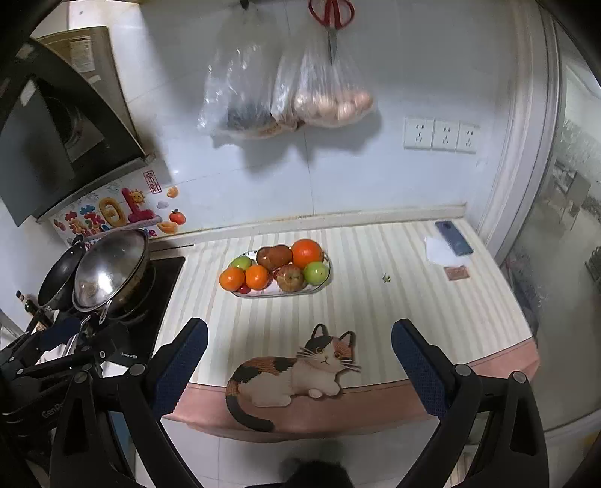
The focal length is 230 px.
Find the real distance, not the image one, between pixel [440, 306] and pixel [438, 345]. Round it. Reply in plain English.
The 3D distance between pixel [440, 306] and pixel [438, 345] comes to 4 inches.
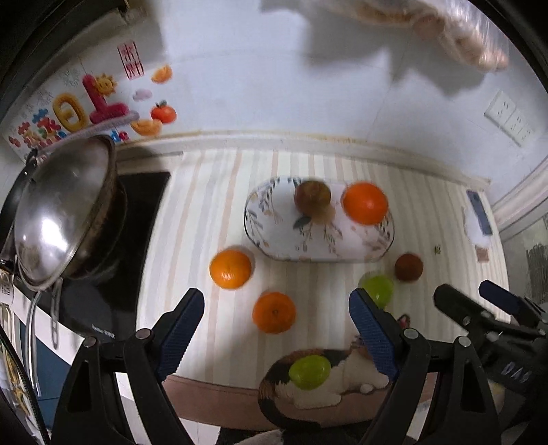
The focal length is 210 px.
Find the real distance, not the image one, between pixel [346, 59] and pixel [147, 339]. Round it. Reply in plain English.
The 3D distance between pixel [346, 59] and pixel [147, 339] comes to 16 inches.
